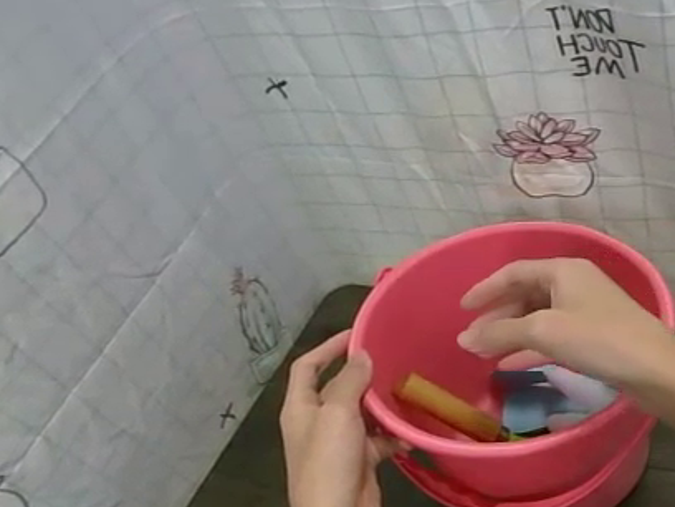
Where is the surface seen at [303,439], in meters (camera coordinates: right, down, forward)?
(-0.019, 0.115, 0.464)

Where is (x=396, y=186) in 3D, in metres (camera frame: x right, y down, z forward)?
(0.048, -0.062, 0.674)

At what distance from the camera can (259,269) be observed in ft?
2.484

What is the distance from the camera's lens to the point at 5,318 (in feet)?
1.731

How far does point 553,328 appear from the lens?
0.371 meters

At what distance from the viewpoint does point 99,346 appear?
592mm

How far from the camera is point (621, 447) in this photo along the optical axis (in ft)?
1.477

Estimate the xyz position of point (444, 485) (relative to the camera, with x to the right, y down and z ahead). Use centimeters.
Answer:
(6.8, 17.1, 52.4)

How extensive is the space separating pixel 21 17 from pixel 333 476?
344mm

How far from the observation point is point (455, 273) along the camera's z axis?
1.872 ft

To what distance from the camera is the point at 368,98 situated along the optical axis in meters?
0.613

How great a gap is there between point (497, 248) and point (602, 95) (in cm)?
13.9

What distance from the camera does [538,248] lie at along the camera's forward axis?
0.548 meters

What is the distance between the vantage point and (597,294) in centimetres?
37.1

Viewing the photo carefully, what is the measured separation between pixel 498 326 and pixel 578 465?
0.141 m
